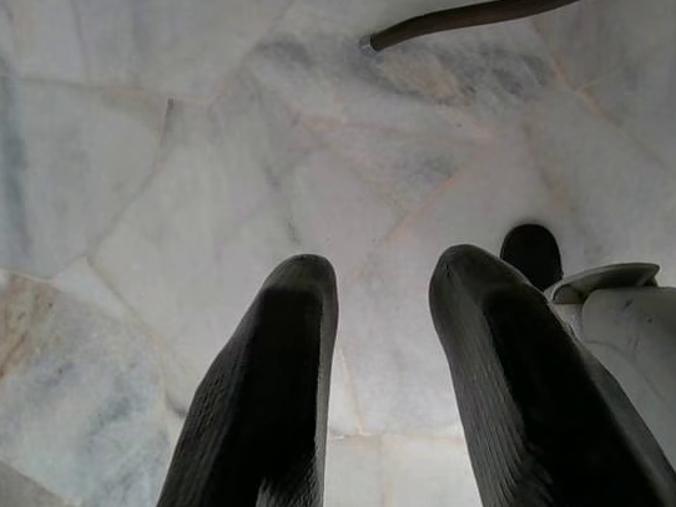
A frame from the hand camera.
(1) What distance separates point 197,298 from the camera, in m?
Solution: 0.749
(2) What distance separates point 373,338 from the camera, in m?
Solution: 0.685
(3) What distance separates point 130,54 from the camera, in m?
Solution: 0.755
(4) What distance separates point 3,192 from the camera, in m?
Solution: 0.835
(5) What distance separates point 288,218 from the camera, in m?
Solution: 0.704
